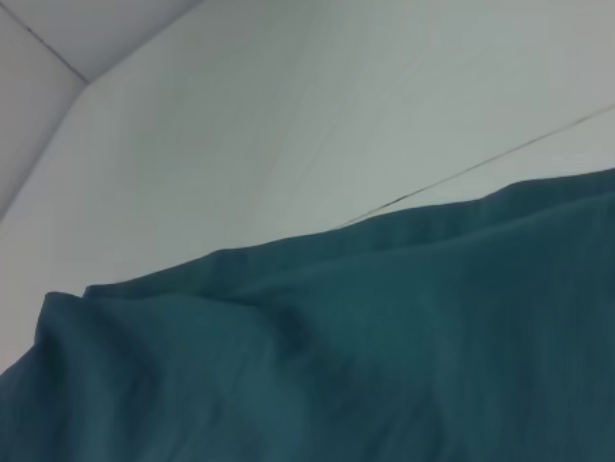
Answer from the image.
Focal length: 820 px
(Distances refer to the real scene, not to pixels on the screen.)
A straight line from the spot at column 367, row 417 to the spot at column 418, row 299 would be 6.5 cm long.
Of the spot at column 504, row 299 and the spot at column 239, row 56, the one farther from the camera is the spot at column 239, row 56.
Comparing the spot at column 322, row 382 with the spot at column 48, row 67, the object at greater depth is the spot at column 48, row 67.
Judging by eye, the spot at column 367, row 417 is 37.9 cm from the camera.
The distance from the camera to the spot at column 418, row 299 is 40.8 cm.
